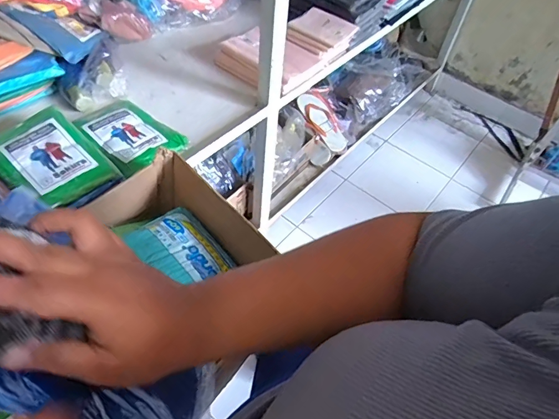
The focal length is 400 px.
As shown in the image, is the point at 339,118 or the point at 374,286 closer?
the point at 374,286

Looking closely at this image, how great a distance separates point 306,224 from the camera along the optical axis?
146.0 cm

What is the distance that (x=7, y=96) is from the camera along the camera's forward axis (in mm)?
797

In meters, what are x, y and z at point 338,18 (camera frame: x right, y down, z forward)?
(0.145, -0.470, 0.973)

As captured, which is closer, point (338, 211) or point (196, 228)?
point (196, 228)

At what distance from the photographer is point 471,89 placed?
194.5cm

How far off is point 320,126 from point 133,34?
0.733 meters

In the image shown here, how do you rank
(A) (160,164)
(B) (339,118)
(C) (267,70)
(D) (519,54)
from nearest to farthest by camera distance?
(A) (160,164) → (C) (267,70) → (B) (339,118) → (D) (519,54)

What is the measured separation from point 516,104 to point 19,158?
200.7cm

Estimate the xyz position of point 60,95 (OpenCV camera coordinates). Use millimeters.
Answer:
(-473, -247, 857)

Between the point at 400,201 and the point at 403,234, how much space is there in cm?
130.5

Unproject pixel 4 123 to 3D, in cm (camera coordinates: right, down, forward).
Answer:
(-56.1, -17.7, 81.2)

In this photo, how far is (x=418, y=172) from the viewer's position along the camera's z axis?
1683mm

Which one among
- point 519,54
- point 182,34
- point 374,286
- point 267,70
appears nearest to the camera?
point 374,286

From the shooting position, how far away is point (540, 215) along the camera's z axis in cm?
28.3

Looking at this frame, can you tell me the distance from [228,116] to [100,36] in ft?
1.193

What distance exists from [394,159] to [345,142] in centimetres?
32.8

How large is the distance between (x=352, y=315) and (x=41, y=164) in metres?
0.586

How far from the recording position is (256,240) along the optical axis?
0.577 meters

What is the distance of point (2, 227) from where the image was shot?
24.1 centimetres

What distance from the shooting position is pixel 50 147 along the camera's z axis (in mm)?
685

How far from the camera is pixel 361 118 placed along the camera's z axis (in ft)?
5.208

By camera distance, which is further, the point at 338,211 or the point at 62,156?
the point at 338,211
